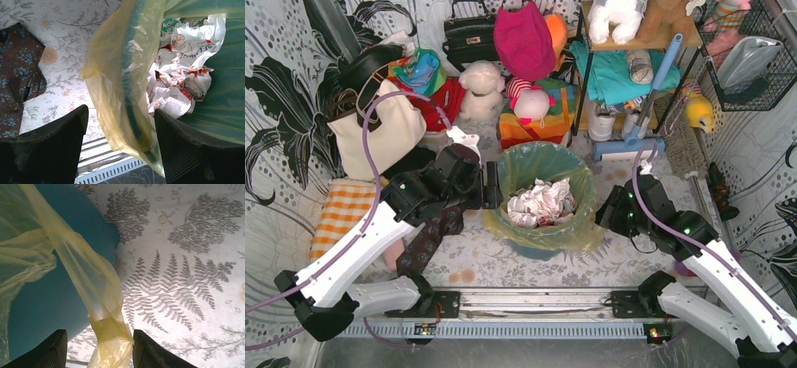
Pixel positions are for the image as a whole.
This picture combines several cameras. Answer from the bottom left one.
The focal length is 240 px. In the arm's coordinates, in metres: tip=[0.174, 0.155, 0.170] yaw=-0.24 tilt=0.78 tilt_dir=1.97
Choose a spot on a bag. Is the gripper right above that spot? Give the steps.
Bag: at (107, 338)
Where the gripper would land: (100, 331)
Offset right in the image ≈ 0.006 m
Offset up in the image ≈ -0.003 m
Image right, in the arm's axes = (cos(yaw), sin(yaw)) = (cos(-0.24), sin(-0.24)) = (0.971, -0.238)
Image up, in the arm's axes = (-sin(yaw), cos(yaw)) = (0.238, 0.971)
Move = offset right · image right + offset up · image up = 0.006 · (0.971, -0.238) + (-0.003) · (0.238, 0.971) = (0.005, -0.004) m
New position = tip + move = (0.174, 0.155) + (0.005, -0.004) = (0.179, 0.151) m
Distance to move = √(0.005² + (-0.004)²) = 0.006 m
Lined up (within 0.02 m)? 0.006 < 0.02, so yes
